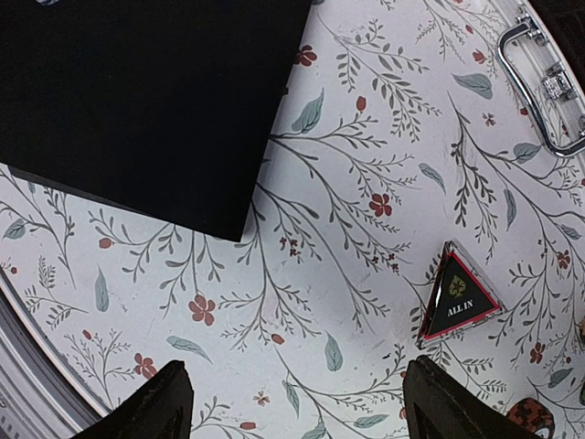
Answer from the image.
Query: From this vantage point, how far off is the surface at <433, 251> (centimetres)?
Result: 17.7 cm.
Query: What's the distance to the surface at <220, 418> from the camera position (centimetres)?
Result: 17.6 cm.
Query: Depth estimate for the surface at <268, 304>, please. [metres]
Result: 0.176 m.
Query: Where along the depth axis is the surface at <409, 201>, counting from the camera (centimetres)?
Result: 17.7 cm.
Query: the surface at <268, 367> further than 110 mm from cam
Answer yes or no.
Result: Yes.
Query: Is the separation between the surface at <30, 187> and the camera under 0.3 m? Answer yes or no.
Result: Yes.
